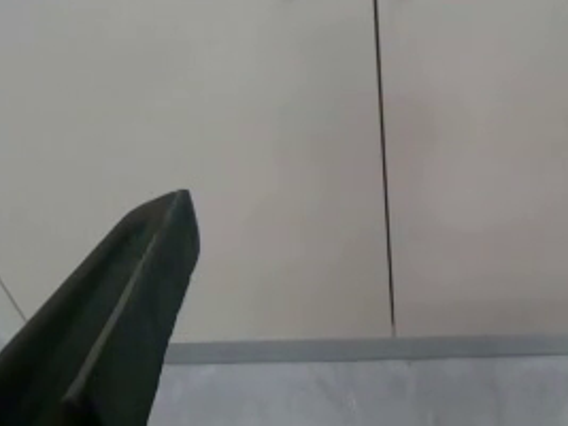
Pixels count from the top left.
(1) How far off is the cabinet doors at (369, 43) from whoever took this picture? Answer in cm. Round it. Just the number.
Solution: 51
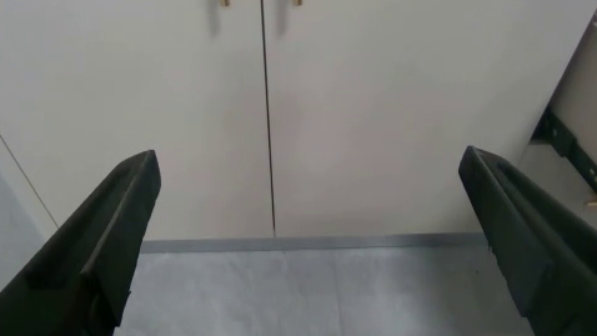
(2) How far off is the cabinet doors at (260, 78) from whoever took this picture? Answer in cm. Round it. Just the number.
Solution: 52
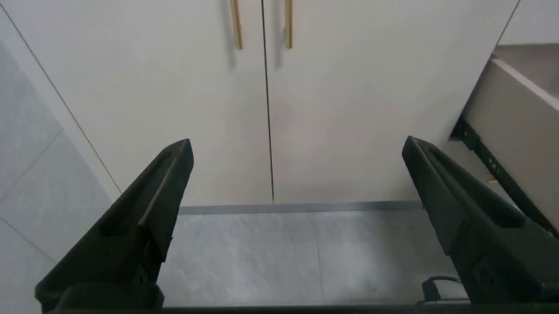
(3) How far off is pixel (388, 133) from whoever took this picture? Answer in cm. Round it. Just the number.
Solution: 61
